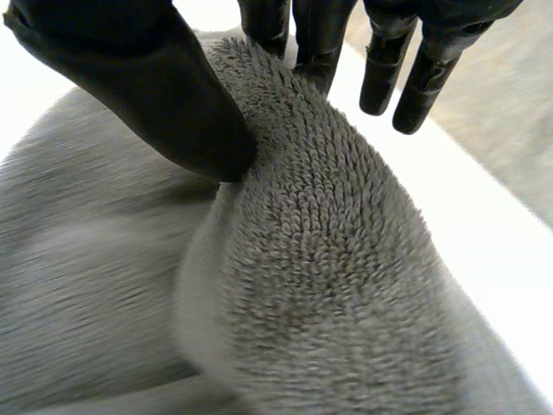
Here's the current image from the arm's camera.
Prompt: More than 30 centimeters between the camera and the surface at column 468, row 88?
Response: yes

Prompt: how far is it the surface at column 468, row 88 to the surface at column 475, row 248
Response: about 36.2 centimeters

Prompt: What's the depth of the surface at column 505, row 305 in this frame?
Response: about 37.2 centimeters

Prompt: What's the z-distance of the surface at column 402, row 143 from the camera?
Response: about 53.3 centimeters

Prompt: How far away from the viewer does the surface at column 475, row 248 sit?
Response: about 42.1 centimeters

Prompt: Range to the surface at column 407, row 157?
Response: about 50.4 centimeters

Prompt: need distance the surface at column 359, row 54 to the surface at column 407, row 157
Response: about 42.6 centimeters

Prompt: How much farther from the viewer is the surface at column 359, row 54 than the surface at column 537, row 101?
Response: about 26.4 centimeters

